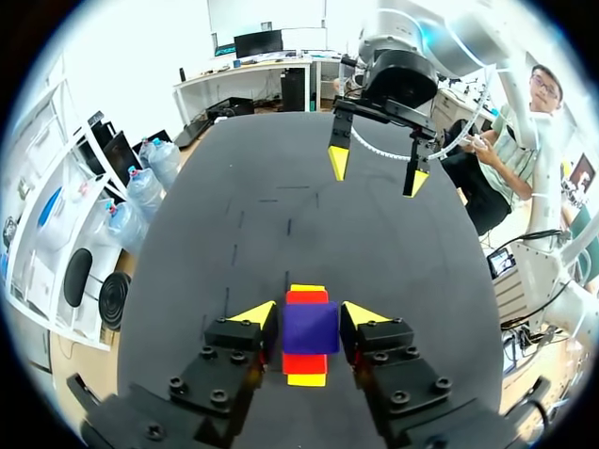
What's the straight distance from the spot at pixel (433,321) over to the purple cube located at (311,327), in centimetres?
23.0
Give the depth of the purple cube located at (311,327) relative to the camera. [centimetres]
10.3
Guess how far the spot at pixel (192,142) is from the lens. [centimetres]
202.9
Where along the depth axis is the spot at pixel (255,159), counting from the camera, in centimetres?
43.4
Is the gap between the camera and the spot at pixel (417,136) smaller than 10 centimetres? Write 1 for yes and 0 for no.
0
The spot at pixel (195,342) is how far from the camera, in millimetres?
213
